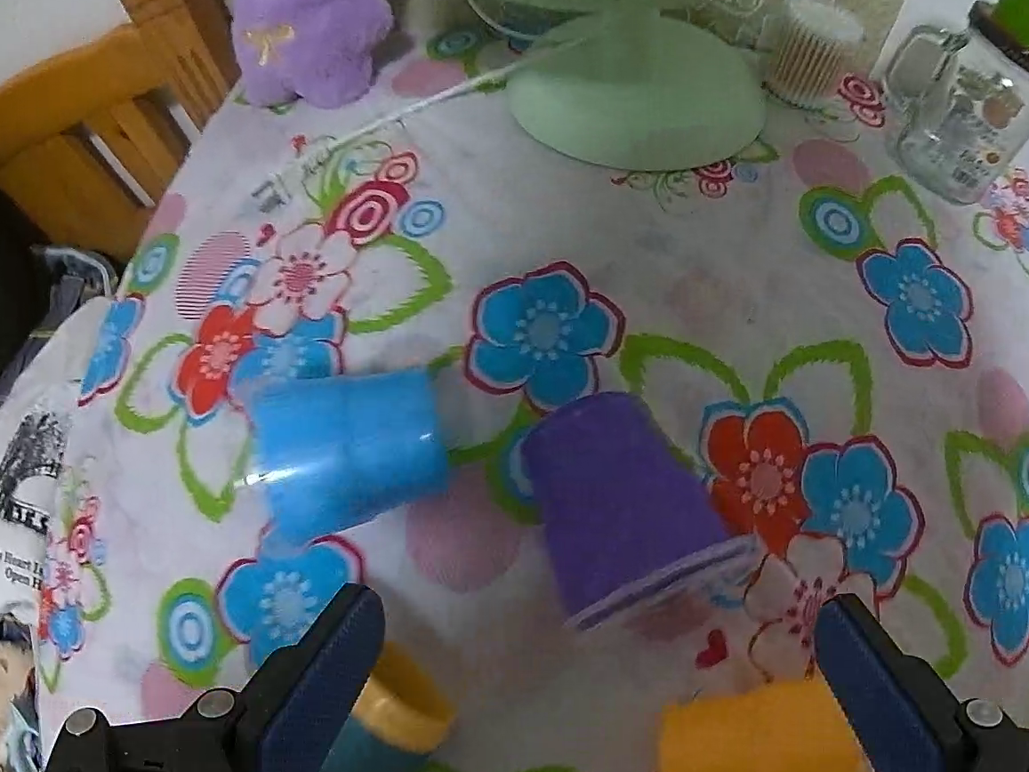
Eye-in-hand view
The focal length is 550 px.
The distance between the lens and the orange cup at (760, 759) is 6.1 inches.
For the blue cup at (347, 453) versus the floral tablecloth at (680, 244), closer to the camera is the blue cup.
The real width of the purple cup at (627, 506) is roughly 2.3 inches.
